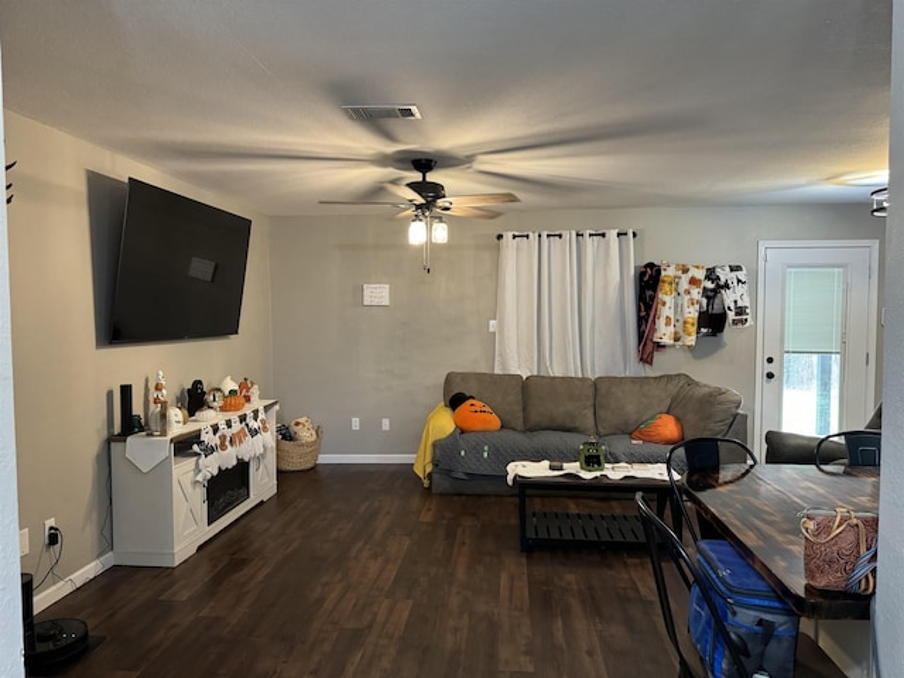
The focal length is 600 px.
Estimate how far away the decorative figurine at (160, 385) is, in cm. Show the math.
Edge pixels: (159, 370), (159, 405)
Actual size ≈ 21.0 cm
Apparent size = 405 - 370 = 35 px
Depth = focal length · actual size / apparent size = 600 · 21.0 / 35 = 360.0 cm
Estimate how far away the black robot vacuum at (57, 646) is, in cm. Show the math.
Edge pixels: (25, 646), (88, 646)
Actual size ≈ 26.4 cm
Apparent size = 88 - 25 = 63 px
Depth = focal length · actual size / apparent size = 600 · 26.4 / 63 = 251.4 cm
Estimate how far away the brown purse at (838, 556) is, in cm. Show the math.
Edge pixels: (838, 507), (838, 591)
Actual size ≈ 18.7 cm
Apparent size = 591 - 507 = 84 px
Depth = focal length · actual size / apparent size = 600 · 18.7 / 84 = 133.6 cm
